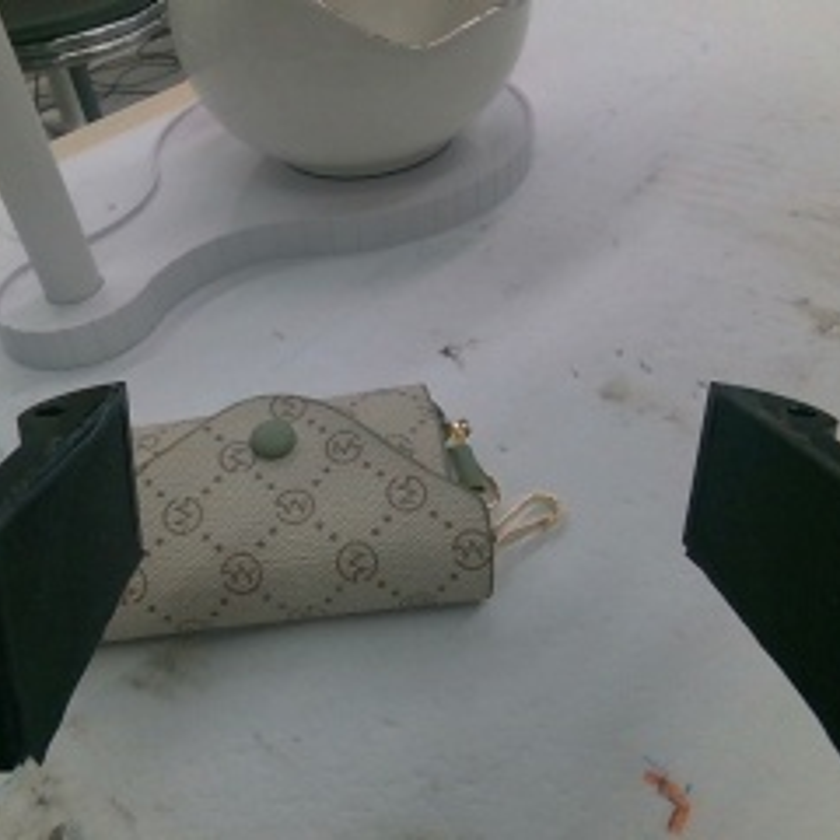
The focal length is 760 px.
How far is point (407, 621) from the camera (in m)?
0.175
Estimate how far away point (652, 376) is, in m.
0.224
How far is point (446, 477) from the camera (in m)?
0.167
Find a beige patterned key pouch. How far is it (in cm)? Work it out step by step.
Pixel: (306, 516)
Edges: (309, 401), (333, 613)
Apparent size = sqrt((333 - 309)^2 + (613 - 401)^2) = 213 px
Actual size: about 4.9 cm
Distance = focal length * actual size / apparent size = 760 * 4.9 / 213 = 17.5 cm
